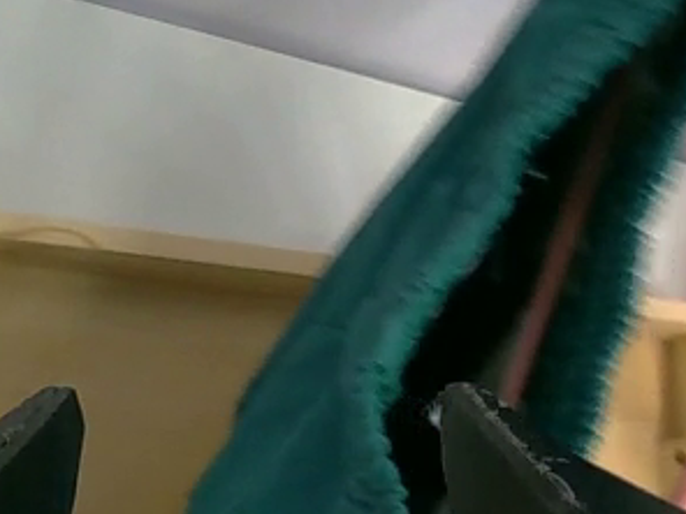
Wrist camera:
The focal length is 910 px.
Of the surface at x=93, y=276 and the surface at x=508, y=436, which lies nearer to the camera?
The closer one is the surface at x=508, y=436.
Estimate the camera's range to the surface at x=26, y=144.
The camera is 575 millimetres from the surface at x=26, y=144.
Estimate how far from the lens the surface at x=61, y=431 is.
Close to 131 millimetres.
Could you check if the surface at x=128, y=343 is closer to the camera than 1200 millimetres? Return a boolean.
True
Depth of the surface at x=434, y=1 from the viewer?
Somewhere near 603 millimetres.
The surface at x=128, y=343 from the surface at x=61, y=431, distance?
Around 423 millimetres.
